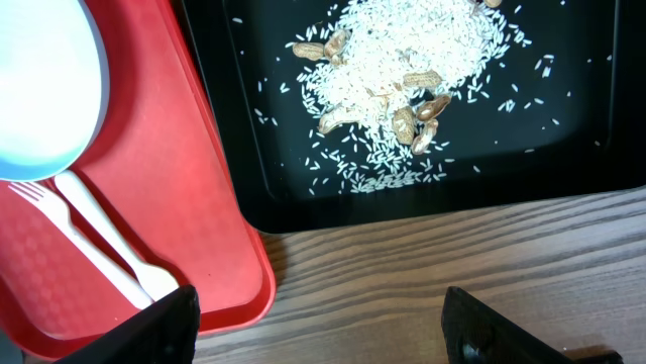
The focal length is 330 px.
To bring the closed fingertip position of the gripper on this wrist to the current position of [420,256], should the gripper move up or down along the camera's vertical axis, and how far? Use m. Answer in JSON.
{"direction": "down", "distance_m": 0.026}

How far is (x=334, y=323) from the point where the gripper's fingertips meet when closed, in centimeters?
22.1

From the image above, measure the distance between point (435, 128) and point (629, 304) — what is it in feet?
0.70

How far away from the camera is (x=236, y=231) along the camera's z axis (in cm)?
27.8

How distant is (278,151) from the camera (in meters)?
0.25

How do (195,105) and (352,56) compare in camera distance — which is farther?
(195,105)

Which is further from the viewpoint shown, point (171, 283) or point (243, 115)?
point (171, 283)

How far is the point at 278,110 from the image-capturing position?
0.24m

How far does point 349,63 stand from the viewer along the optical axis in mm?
224

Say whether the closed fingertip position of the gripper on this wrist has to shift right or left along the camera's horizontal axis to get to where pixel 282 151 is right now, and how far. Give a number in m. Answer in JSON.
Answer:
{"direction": "left", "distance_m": 0.029}

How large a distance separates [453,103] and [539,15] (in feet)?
0.24

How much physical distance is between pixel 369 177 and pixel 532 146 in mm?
116

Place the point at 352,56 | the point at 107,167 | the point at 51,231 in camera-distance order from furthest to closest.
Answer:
the point at 51,231 > the point at 107,167 > the point at 352,56

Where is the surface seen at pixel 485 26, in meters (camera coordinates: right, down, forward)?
(0.106, -0.099, 0.209)

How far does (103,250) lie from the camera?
29.9 cm

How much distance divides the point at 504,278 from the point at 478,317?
225mm

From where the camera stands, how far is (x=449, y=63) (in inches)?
8.48

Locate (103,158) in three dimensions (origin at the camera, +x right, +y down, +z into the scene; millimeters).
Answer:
(-182, -19, 274)

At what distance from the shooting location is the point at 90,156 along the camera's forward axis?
0.28m

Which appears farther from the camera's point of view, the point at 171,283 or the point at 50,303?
the point at 50,303

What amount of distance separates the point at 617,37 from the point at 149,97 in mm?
323

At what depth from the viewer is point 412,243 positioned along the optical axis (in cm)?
26.3

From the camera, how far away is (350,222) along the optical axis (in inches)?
9.18

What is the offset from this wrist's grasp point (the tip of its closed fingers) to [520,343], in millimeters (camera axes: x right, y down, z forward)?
(38, -4, -33)

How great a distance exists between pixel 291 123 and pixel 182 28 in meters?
0.10

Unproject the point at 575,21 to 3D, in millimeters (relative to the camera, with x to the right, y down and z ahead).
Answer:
(161, -100, 204)

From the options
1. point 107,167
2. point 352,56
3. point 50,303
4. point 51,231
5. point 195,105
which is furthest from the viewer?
point 50,303
